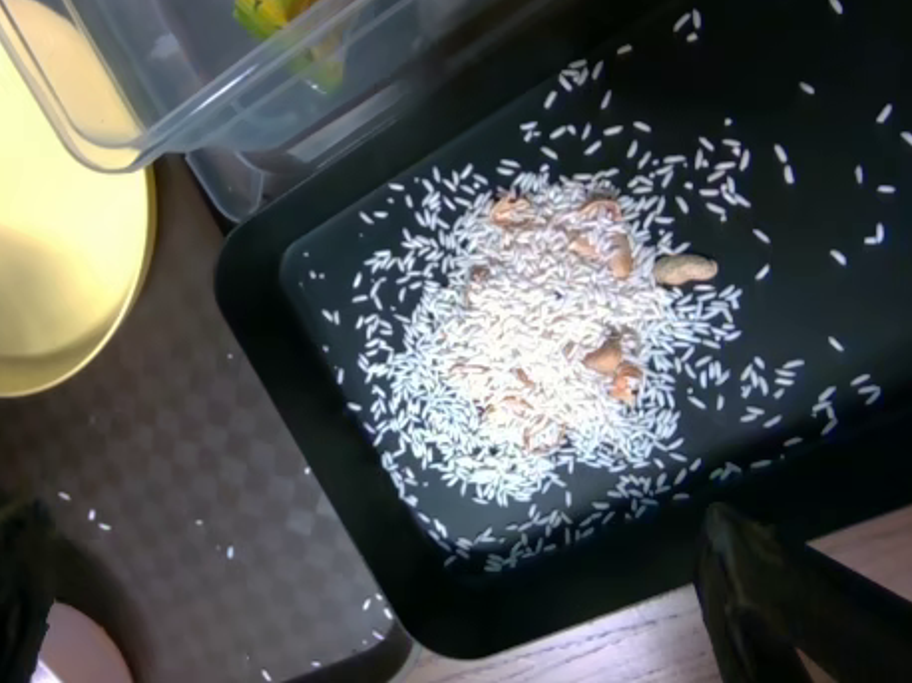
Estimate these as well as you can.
| the black tray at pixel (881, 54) lateral offset from jaws | right by 7 inches |
| range to the black tray | 8 inches |
| Aim at the black tray image vertical direction | up |
